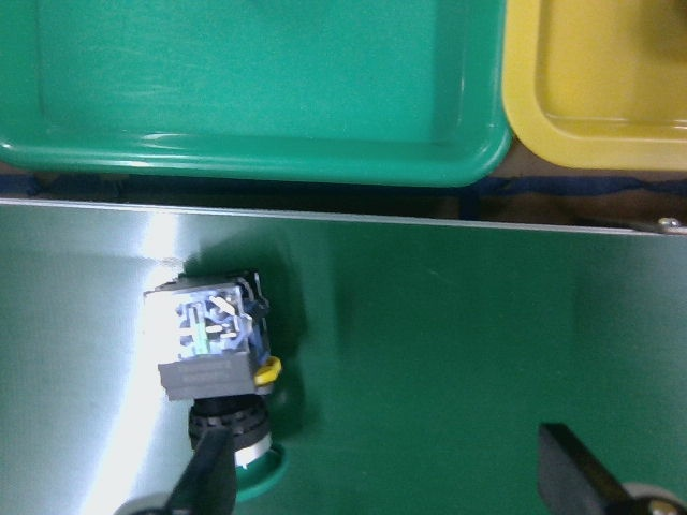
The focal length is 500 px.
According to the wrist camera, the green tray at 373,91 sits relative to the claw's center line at 5 in up.
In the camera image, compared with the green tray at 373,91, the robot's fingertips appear lower.
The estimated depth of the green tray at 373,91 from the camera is 10 in.
